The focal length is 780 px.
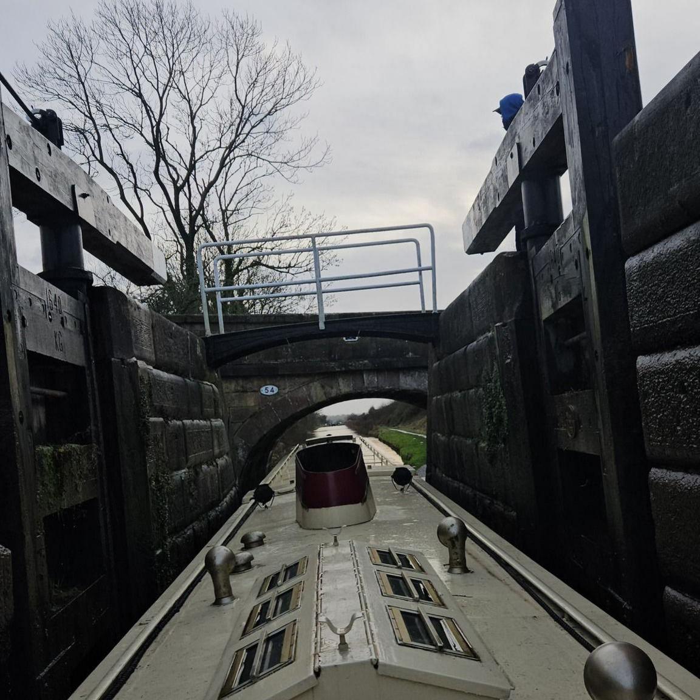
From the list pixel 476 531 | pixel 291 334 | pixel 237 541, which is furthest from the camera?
pixel 291 334

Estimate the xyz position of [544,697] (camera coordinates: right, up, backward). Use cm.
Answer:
(68, -122, -272)

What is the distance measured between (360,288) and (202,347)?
2.16 m

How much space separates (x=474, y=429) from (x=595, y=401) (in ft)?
10.5

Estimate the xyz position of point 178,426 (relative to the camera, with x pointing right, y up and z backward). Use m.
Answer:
(-1.64, -0.74, -7.46)

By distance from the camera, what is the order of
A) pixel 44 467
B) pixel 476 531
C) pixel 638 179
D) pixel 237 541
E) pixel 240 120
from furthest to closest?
1. pixel 240 120
2. pixel 237 541
3. pixel 476 531
4. pixel 44 467
5. pixel 638 179

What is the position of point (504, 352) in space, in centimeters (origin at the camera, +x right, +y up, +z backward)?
(128, -2, -650)

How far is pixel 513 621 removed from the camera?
3635 millimetres

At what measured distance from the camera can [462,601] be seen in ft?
13.3

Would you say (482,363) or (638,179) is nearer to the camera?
(638,179)

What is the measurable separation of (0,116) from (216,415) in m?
5.84

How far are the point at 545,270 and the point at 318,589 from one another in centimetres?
357

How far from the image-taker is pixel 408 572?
3.42m

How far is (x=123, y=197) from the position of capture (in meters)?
21.1

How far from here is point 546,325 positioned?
598cm

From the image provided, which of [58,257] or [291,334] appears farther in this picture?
[291,334]

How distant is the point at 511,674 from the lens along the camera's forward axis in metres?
2.97

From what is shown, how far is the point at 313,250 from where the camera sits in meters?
9.39

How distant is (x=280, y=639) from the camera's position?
2641 mm

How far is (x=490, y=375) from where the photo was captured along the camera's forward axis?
22.7 feet

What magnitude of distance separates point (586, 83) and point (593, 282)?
116cm

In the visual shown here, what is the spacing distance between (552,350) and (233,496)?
590 centimetres
